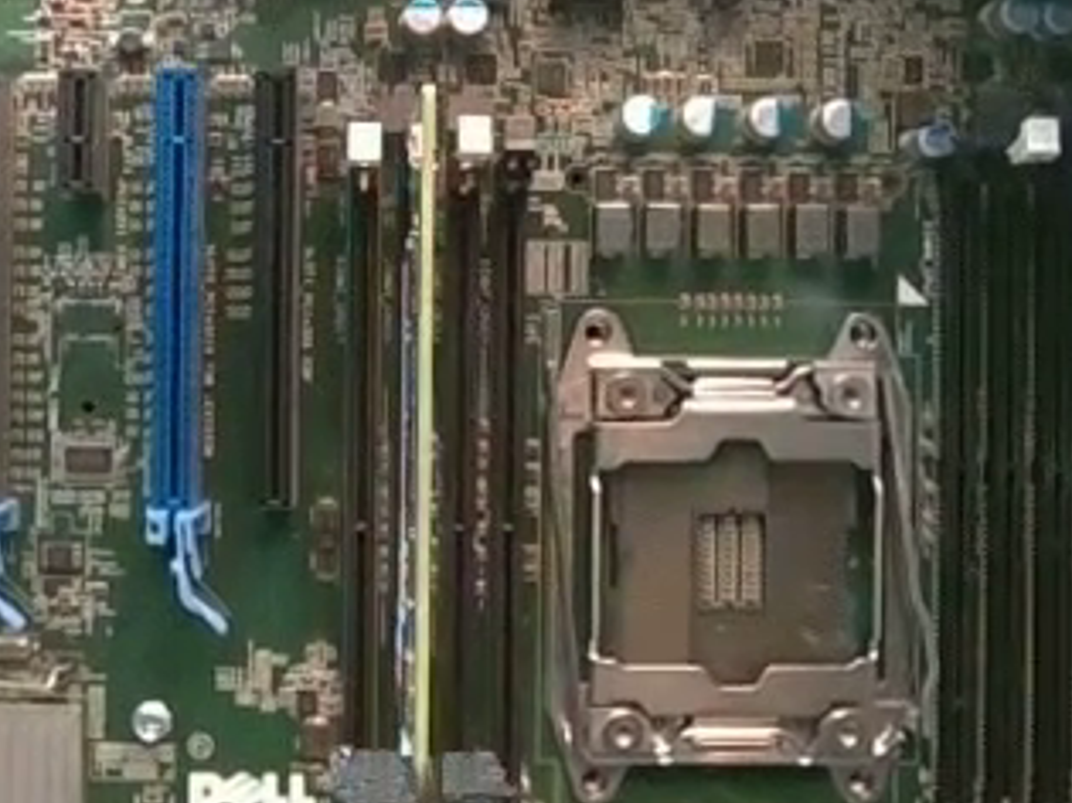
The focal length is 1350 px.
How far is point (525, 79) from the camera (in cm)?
28.5
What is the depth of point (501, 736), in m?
0.278
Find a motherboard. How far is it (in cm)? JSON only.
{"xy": [86, 430], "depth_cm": 28.3}
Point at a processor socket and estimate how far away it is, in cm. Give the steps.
Location: (736, 552)
Edges: (736, 762), (741, 357)
Apparent size = sqrt((741 - 736)**2 + (762 - 357)**2) = 405 px
True size ~ 8.4 cm
Depth = focal length * true size / apparent size = 1350 * 8.4 / 405 = 28.0 cm
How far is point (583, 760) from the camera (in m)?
0.278
